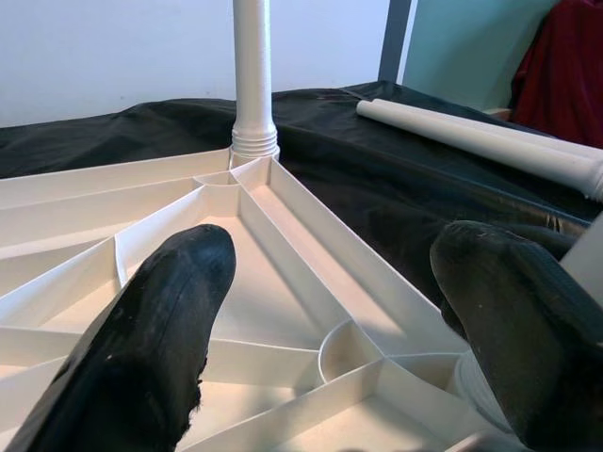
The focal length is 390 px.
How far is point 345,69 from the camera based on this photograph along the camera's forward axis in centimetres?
83.4

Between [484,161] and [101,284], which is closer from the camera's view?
[101,284]

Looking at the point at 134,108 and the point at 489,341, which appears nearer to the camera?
the point at 489,341

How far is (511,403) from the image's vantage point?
74 millimetres

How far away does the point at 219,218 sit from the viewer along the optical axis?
32.6cm

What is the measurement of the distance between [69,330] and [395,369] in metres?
0.174

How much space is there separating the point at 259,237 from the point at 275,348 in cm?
12.6

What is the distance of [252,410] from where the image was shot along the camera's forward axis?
179mm

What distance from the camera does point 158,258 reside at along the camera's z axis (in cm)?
7.5

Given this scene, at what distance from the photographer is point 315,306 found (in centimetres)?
23.1

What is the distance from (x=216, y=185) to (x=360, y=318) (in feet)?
0.540

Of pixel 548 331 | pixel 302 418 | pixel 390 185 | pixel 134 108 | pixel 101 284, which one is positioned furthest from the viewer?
pixel 134 108

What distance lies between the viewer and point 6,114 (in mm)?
494

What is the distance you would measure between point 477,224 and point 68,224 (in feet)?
0.963

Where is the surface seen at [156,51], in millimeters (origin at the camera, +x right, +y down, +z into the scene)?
(-229, -264, 580)

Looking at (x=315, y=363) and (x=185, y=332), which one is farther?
(x=315, y=363)

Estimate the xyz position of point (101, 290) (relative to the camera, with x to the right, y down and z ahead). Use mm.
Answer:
(-128, 41, 237)

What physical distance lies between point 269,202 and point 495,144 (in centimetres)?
26.3

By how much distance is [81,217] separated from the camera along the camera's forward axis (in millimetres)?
287

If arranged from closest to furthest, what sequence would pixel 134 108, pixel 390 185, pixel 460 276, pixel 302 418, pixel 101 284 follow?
pixel 460 276 < pixel 302 418 < pixel 101 284 < pixel 390 185 < pixel 134 108

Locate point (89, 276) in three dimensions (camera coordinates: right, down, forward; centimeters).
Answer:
(-13.3, 3.2, 23.2)

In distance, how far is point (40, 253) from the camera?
0.827ft
